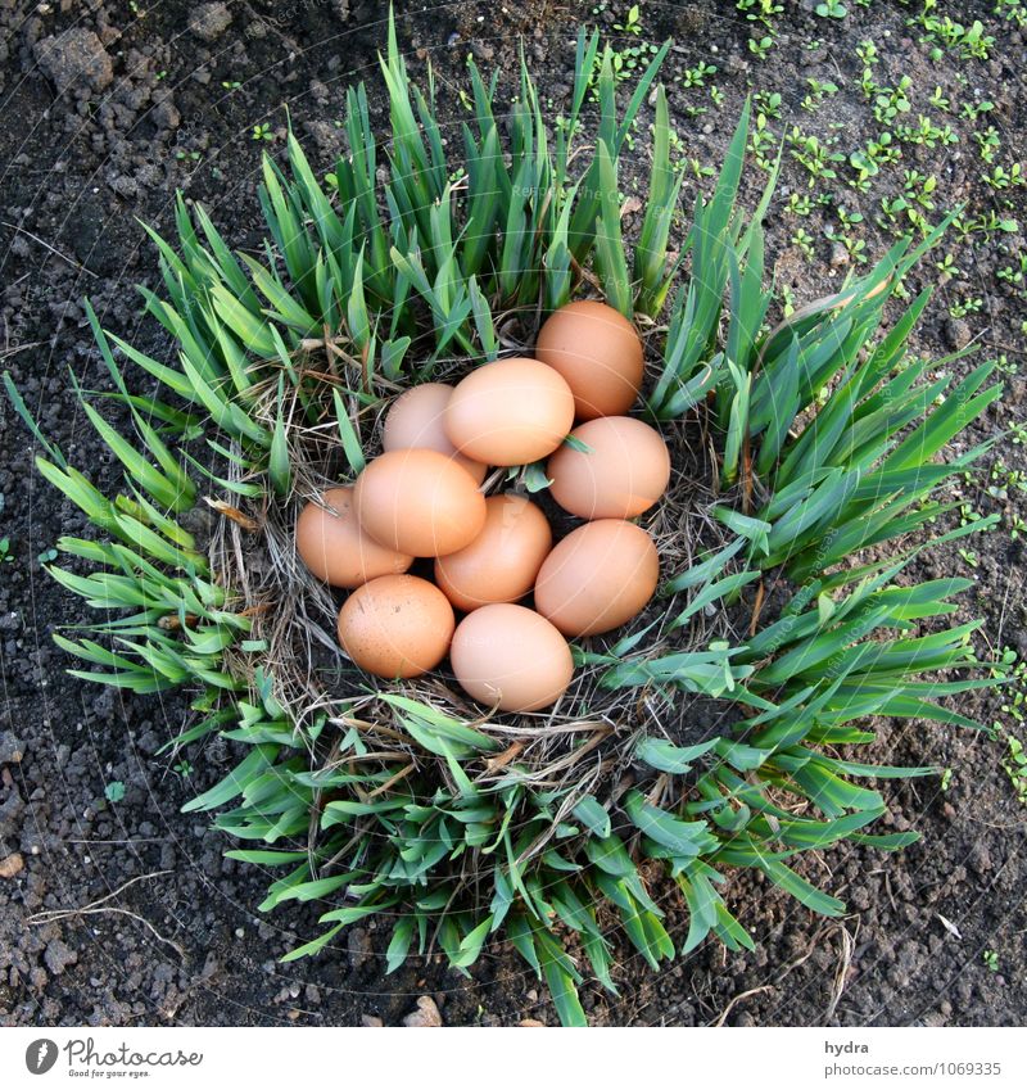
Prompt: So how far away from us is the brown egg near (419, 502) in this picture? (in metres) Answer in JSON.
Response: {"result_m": 0.714}

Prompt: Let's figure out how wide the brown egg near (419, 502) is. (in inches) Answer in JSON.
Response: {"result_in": 1.7}

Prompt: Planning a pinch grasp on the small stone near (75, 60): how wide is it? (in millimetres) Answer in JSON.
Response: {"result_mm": 33}

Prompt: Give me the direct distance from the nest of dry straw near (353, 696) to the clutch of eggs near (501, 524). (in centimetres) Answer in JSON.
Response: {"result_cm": 9.8}

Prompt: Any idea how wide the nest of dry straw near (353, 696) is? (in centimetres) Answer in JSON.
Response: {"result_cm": 23.4}

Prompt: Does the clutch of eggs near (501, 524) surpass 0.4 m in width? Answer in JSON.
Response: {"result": false}

